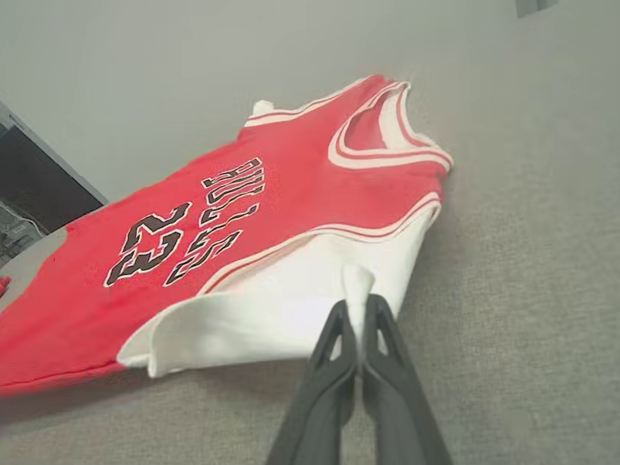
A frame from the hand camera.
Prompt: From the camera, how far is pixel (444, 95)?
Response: 30.4 centimeters.

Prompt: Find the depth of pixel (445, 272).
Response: 18.0 centimeters.

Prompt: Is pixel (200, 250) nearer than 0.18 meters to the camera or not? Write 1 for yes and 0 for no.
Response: 0

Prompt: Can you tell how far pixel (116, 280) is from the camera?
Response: 32.6 centimeters.

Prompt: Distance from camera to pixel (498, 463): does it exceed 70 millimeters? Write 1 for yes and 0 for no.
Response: 1

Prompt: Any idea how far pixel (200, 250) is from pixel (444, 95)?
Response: 22.3 centimeters.

